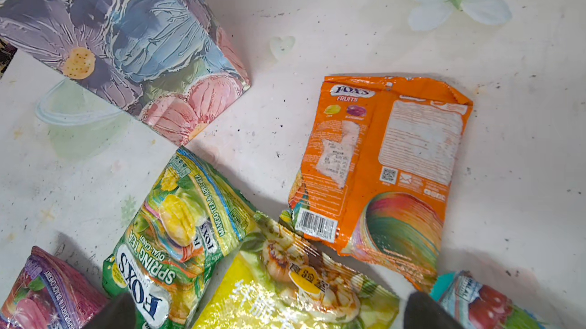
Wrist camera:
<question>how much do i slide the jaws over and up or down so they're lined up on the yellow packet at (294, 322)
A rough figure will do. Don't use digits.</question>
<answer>right two centimetres and down thirteen centimetres</answer>
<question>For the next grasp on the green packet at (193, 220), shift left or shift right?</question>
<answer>left</answer>
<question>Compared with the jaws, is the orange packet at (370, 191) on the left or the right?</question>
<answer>right</answer>
